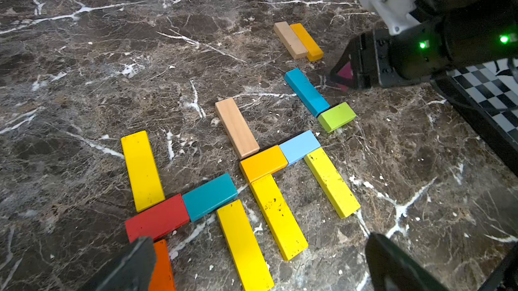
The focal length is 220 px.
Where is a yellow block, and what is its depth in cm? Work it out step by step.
Location: (252, 270)
Edges: (232, 255), (258, 245)
Span in pixels = sqrt((258 - 232)**2 + (255 - 245)**2) = 28 px
True span ~ 2.9 cm
Distance = focal length * true span / span in pixels = 220 * 2.9 / 28 = 22.8 cm
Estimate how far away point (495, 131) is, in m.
0.399
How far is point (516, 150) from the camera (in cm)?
38.2
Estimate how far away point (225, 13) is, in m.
0.466
